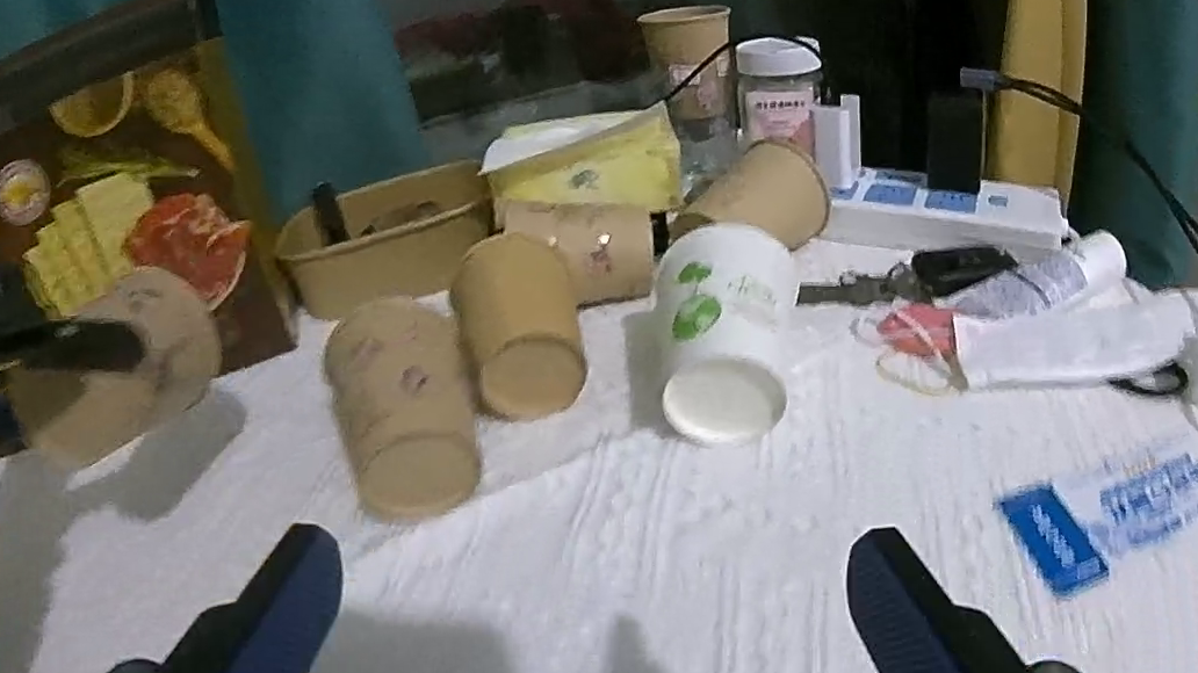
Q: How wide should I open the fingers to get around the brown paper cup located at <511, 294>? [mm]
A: 58 mm
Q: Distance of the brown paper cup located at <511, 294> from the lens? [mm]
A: 351 mm
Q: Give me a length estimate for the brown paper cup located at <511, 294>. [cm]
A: 10.1 cm
